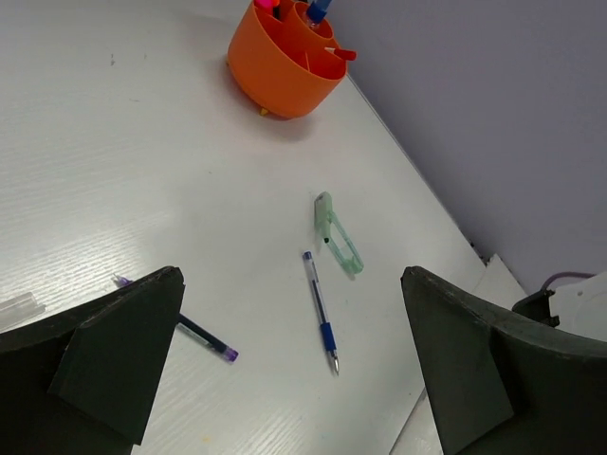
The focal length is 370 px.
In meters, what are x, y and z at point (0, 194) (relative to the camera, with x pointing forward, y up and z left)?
(0.273, 0.028, 0.227)

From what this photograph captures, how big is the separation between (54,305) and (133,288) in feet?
0.640

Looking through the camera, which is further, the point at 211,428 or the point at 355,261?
the point at 355,261

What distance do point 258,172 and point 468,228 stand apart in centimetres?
50.2

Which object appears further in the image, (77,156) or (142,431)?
(77,156)

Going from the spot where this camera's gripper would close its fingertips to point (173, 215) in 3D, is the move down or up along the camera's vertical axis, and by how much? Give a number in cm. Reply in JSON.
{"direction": "up", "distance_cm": 3.3}

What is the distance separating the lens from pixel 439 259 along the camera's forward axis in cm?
61.0

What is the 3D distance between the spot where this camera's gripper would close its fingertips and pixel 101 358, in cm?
7.4

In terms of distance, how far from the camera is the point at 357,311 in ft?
1.442

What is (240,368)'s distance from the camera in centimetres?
32.2

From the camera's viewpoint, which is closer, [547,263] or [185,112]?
[185,112]

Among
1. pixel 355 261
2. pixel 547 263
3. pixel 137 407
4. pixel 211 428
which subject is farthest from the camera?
pixel 547 263

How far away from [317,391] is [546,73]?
609 millimetres

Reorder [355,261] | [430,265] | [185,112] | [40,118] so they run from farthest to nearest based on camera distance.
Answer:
[430,265] → [355,261] → [185,112] → [40,118]

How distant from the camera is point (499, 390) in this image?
3.02 inches

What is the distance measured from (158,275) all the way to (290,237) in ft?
0.993

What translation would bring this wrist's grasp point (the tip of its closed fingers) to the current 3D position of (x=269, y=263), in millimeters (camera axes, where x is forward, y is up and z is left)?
(246, -16, 33)

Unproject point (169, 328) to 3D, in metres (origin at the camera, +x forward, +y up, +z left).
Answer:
(0.136, -0.035, 0.050)

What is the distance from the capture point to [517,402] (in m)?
0.070

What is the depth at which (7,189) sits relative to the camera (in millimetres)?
277

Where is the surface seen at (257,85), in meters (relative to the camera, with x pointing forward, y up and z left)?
(0.469, 0.187, 0.062)

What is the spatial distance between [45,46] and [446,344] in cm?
43.7

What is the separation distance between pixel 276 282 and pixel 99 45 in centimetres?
31.6

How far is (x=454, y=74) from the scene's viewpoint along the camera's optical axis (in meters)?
0.676

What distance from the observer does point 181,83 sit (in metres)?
0.440

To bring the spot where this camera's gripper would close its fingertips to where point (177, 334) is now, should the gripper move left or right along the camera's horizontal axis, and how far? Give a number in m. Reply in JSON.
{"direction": "left", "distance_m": 0.099}

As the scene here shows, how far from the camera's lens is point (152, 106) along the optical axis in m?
0.398
